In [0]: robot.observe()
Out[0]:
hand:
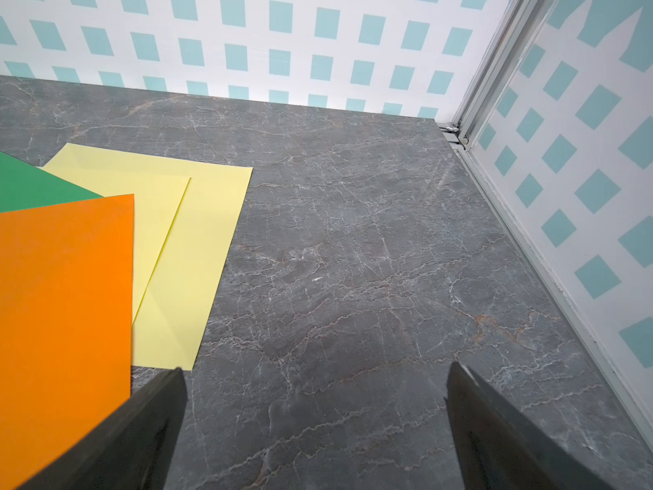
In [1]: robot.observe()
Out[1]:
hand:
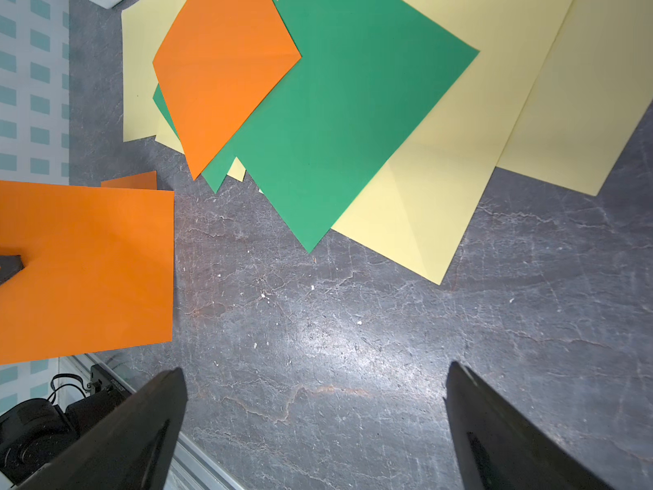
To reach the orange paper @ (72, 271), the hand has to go left.
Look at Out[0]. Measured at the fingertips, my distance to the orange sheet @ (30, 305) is 20cm.
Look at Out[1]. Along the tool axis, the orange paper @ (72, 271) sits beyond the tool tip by 22cm.
